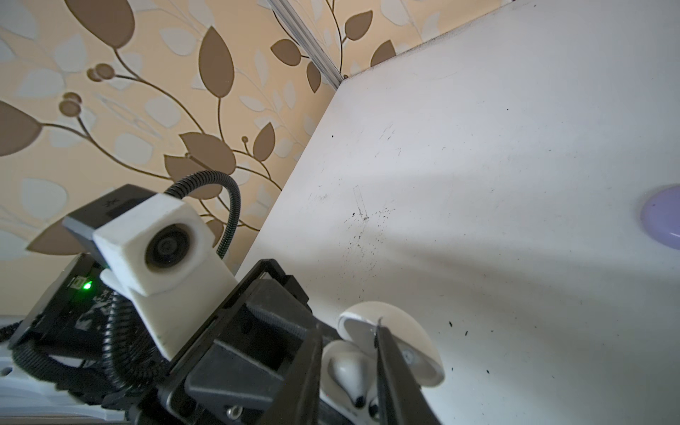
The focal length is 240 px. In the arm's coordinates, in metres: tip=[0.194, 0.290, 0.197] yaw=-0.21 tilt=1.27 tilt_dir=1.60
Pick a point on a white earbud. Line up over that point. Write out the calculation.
White earbud: at (349, 368)
Going straight down, the gripper lands at: (362, 348)
Gap right in the picture ≈ -0.006 m
Gap up in the picture ≈ -0.006 m
Picture right, in the arm's axes = (cos(yaw), sin(yaw)) = (cos(-0.21), sin(-0.21)) = (0.978, -0.208)
Picture up, in the arm's axes = (-sin(yaw), cos(yaw)) = (0.208, 0.978)
Move = gap right × picture right + gap up × picture up = -0.006 × (0.978, -0.208) + (-0.006) × (0.208, 0.978) = (-0.007, -0.005) m
Goal = tip + move = (0.194, 0.290) + (-0.007, -0.005) = (0.187, 0.285) m
Length of the move = √((-0.007)² + (-0.005)²) = 0.009 m
Lined up already (within 0.02 m)? 0.009 < 0.02, so yes
